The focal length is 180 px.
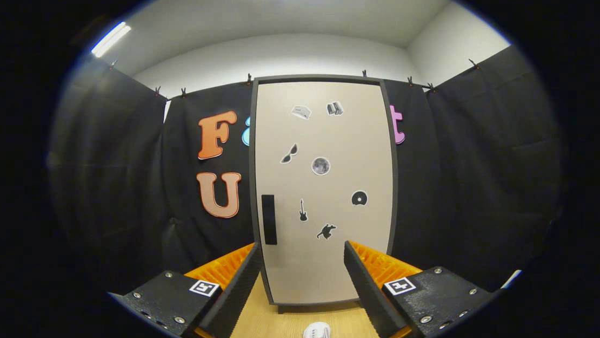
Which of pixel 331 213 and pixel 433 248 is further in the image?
pixel 433 248

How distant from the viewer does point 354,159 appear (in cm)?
45.6

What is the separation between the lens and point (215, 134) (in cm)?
97.6

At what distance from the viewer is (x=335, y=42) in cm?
115.2

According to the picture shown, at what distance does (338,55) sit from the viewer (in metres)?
1.139

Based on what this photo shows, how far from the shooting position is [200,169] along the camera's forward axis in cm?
96.9

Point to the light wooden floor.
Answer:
[273, 332]

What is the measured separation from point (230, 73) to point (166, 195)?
107.9cm

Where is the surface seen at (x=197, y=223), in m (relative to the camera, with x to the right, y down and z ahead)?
(-0.658, 0.398, 0.948)

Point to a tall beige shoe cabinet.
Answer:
(324, 191)

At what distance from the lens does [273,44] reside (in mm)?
1122

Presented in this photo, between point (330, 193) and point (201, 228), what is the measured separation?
3.062ft

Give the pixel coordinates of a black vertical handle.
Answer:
(268, 219)

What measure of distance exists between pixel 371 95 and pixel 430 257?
120.3 centimetres

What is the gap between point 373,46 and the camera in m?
1.163

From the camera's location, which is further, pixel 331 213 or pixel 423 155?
pixel 423 155

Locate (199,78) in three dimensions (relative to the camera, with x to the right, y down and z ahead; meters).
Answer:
(-0.786, -0.803, 1.045)

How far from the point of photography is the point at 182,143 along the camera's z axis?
972mm

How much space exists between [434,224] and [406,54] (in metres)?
1.782

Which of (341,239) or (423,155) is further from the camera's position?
(423,155)
